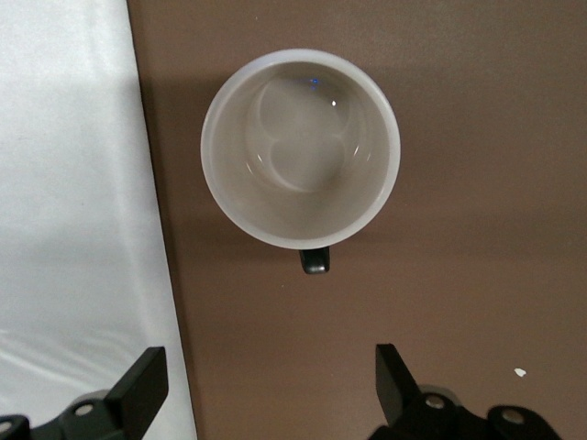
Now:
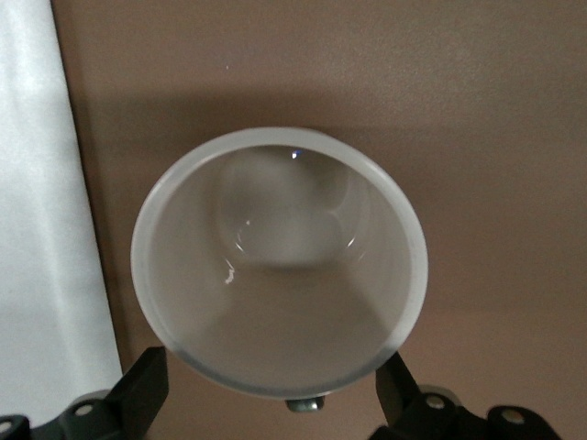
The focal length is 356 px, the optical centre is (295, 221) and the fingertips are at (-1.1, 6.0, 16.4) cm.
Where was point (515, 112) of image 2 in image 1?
[481, 53]
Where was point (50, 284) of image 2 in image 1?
[115, 197]
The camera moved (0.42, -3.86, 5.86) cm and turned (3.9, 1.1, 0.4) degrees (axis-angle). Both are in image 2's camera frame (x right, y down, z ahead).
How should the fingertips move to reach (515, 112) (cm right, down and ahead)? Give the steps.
Match in image 1: (481, 53)
Lens distortion: small
With the camera's turn undone = (481, 53) rotated by (-3.9, -1.1, -0.4) degrees = (466, 82)
Shift in x = 466 - 515 = -49 px
Pixels from centre = 466 - 295 = 171 px
Depth = (focal length * move right - pixels from centre * move ahead) / shift = (356 * 0.42 - 171 * 5.86) / (-49) = (149.52 - 1002.06) / (-49) = -852.54 / (-49) = 17.4 cm
Right of the camera: about 10.9 cm
Down from the camera: about -5.4 cm
From the fingertips = (right, down, depth) - fingertips = (10.9, -5.4, 17.4) - (-1.1, 6.0, 16.4) = (12.0, -11.4, 1.0) cm
Would the fingertips close on that exact spot? no
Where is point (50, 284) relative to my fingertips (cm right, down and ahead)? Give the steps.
Match in image 1: (115, 197)
Lens distortion: small
With the camera's turn undone = (115, 197) rotated by (-3.9, -1.1, -0.4) degrees = (107, 222)
Shift in y = 222 - 284 = -62 px
Pixels from centre = 222 - 221 = 1 px
Depth = (focal length * move down - pixels from centre * move ahead) / shift = (356 * (-3.86) - 1 * 5.86) / (-62) = (-1374.16 - 5.86) / (-62) = -1380.02 / (-62) = 22.3 cm
Right of the camera: about -15.5 cm
Down from the camera: about 4.0 cm
From the fingertips = (right, down, depth) - fingertips = (-15.5, 4.0, 22.3) - (-1.1, 6.0, 16.4) = (-14.4, -2.0, 5.9) cm
Would the fingertips close on that exact spot? no
